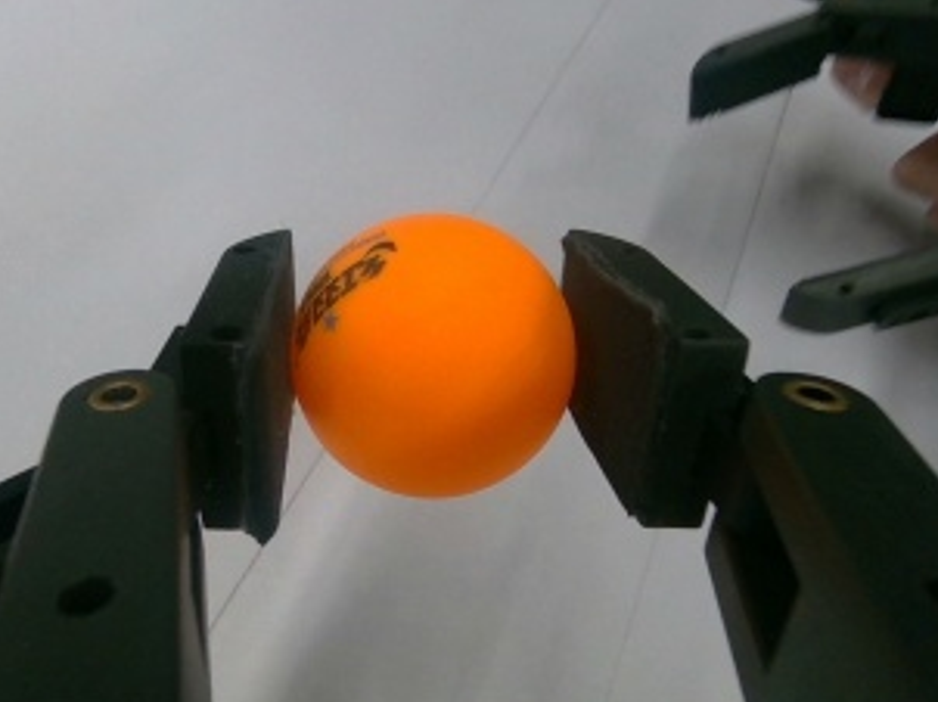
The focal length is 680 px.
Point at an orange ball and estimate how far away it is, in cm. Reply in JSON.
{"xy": [433, 330], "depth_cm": 7.4}
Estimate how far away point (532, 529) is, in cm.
18.3
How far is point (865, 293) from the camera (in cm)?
17.0
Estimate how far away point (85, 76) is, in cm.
23.7
